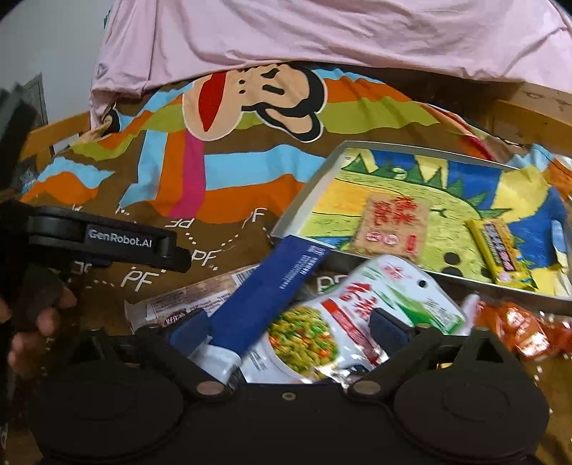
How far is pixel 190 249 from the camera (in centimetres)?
28.4

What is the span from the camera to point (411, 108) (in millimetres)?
422

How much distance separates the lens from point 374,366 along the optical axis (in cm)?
14.7

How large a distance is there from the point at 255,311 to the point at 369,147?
1.113 ft

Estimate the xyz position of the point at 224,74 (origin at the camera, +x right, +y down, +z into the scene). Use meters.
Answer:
(-0.148, -0.392, 0.506)

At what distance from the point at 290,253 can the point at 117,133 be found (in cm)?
58.2

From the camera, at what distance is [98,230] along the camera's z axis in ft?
0.354

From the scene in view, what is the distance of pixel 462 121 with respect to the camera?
0.429 meters

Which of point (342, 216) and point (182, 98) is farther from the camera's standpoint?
point (182, 98)

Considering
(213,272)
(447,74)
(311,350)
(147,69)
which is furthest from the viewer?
(147,69)

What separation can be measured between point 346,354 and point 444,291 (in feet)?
0.355

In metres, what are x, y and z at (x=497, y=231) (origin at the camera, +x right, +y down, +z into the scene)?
(0.236, -0.018, 0.235)

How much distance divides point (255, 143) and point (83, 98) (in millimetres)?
684

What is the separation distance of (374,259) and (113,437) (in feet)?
0.696

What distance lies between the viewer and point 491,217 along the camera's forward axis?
27.1cm

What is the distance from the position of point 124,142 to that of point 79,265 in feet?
1.166

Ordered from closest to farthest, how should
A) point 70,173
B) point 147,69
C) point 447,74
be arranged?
point 70,173 < point 447,74 < point 147,69

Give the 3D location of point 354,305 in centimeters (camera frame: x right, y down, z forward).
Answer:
(4.4, 4.0, 17.6)

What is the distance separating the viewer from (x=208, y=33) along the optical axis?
1.731 ft

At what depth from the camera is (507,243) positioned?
0.721 ft

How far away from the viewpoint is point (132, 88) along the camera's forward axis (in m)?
0.548

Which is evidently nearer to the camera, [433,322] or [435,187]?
[433,322]

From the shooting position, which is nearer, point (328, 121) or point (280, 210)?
point (280, 210)
